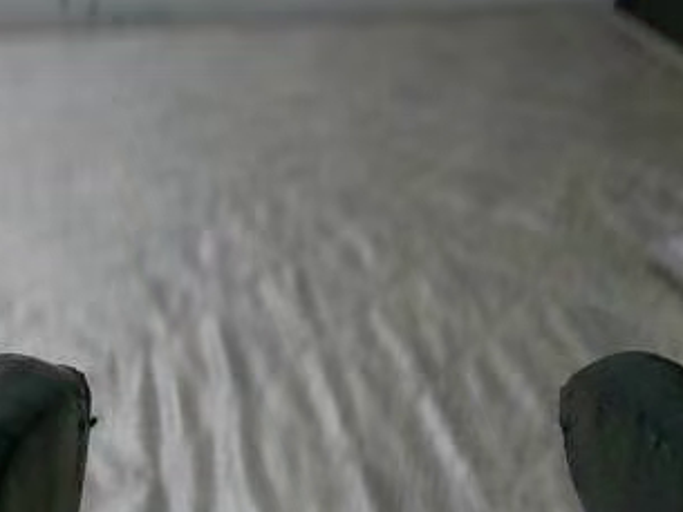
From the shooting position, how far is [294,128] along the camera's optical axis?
106.2 centimetres

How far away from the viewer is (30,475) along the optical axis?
7.8cm

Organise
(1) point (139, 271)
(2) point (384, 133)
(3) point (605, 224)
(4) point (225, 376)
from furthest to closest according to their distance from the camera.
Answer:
(2) point (384, 133) > (3) point (605, 224) > (1) point (139, 271) > (4) point (225, 376)

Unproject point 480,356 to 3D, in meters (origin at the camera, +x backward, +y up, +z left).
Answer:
(-0.717, -0.080, -0.106)

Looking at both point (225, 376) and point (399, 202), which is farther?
point (399, 202)

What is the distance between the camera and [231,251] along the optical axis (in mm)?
826

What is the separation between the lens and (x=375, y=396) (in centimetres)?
66.8

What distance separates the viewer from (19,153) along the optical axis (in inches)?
38.26

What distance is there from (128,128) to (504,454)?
0.615 m

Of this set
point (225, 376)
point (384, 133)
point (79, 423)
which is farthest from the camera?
point (384, 133)

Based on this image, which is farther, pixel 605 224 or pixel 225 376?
pixel 605 224

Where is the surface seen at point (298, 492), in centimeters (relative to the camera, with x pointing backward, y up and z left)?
(-58.0, -15.4, 2.8)

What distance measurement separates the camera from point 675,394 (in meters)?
0.091

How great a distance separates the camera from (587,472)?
105 mm

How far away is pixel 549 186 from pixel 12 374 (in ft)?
3.001

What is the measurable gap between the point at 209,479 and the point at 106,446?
79mm

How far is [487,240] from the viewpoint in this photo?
0.868 meters

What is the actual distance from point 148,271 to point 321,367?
19.6 cm

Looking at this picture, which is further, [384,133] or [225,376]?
[384,133]

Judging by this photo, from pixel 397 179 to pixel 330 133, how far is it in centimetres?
12.9

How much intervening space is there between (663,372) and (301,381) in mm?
590

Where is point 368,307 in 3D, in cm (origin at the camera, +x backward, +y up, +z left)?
(-76.3, -4.4, -2.1)

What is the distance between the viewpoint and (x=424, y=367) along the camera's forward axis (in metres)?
0.700
